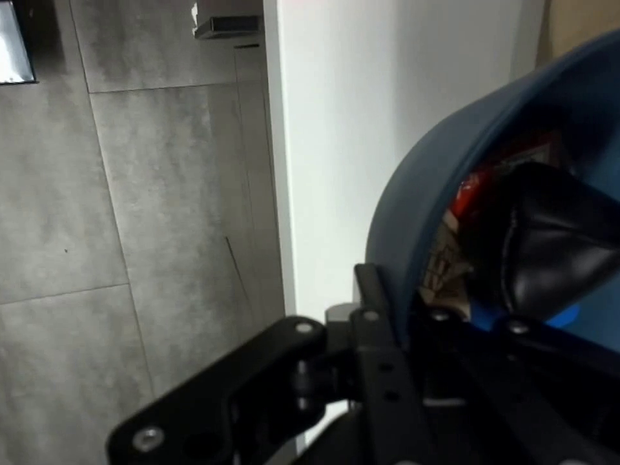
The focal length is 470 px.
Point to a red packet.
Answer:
(469,194)

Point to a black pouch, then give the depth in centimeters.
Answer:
(568, 239), 16.7 centimeters

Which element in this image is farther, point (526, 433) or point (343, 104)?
point (343, 104)

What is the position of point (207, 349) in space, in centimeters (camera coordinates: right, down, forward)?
(-28.6, 32.5, 131.2)

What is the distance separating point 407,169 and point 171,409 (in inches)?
4.38

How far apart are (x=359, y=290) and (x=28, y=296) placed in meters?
1.23

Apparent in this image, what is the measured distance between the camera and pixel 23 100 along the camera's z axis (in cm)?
100.3

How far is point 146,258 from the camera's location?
1186mm

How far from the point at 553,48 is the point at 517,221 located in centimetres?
18.1

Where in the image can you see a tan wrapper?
[444, 268]

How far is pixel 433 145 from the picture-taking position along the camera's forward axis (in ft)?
0.51

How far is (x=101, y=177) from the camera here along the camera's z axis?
1.09 metres

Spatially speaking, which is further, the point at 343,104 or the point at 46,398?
the point at 46,398

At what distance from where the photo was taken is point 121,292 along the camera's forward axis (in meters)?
1.20

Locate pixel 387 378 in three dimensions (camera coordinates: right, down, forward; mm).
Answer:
(15, 29, 95)

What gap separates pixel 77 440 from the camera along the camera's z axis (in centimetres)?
129.8

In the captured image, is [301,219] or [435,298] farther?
[301,219]

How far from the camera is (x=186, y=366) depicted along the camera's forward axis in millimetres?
1312

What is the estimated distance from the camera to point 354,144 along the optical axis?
0.986 feet

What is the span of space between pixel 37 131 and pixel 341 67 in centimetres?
98.1
